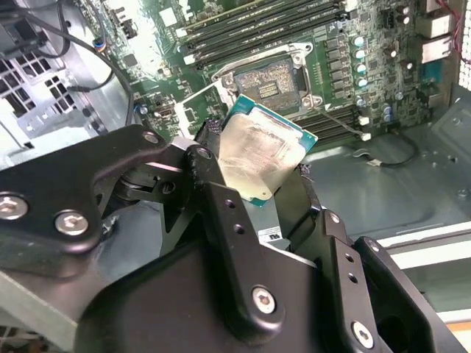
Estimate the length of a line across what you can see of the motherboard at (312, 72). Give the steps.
True size: about 31.1 cm
Endpoints: (124, 72), (441, 72)
Size in pixels = 441 - 124 = 317 px
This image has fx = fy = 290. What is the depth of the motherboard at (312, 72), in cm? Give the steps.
Depth = focal length * true size / size in pixels = 290 * 31.1 / 317 = 28.5 cm
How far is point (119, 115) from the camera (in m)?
0.337
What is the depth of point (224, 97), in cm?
29.7
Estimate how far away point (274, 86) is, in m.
0.297
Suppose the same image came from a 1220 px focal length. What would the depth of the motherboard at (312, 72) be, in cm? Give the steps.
Depth = focal length * true size / size in pixels = 1220 * 31.1 / 317 = 119.7 cm
